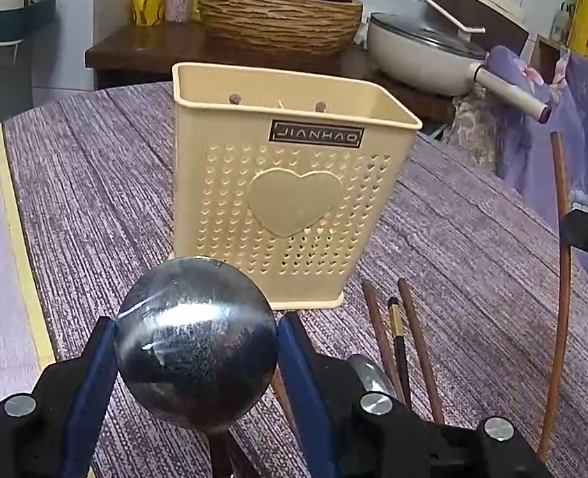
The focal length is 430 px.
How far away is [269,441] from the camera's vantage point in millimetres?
231

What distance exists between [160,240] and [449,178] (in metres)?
0.402

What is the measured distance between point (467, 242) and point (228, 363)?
0.396 m

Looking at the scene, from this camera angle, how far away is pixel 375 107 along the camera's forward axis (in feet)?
0.941

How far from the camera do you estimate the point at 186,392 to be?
0.346 feet

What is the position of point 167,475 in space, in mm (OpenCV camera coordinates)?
(-61, 129, 198)

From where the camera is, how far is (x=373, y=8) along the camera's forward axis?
1.130 metres

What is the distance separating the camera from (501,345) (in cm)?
33.3

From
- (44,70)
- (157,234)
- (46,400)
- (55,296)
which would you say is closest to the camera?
(46,400)

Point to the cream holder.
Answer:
(295, 179)

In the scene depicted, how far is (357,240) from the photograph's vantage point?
28.8cm

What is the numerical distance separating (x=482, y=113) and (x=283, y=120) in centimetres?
81.5

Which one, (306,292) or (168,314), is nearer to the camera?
(168,314)

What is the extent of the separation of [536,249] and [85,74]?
3.045 feet

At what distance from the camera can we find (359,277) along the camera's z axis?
0.363m

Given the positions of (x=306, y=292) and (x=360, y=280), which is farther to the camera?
(x=360, y=280)

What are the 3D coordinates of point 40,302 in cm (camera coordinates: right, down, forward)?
(-17.6, 4.7, 26.0)

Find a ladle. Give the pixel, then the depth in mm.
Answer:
(197, 350), 106 mm

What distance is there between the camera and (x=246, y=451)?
0.730 ft
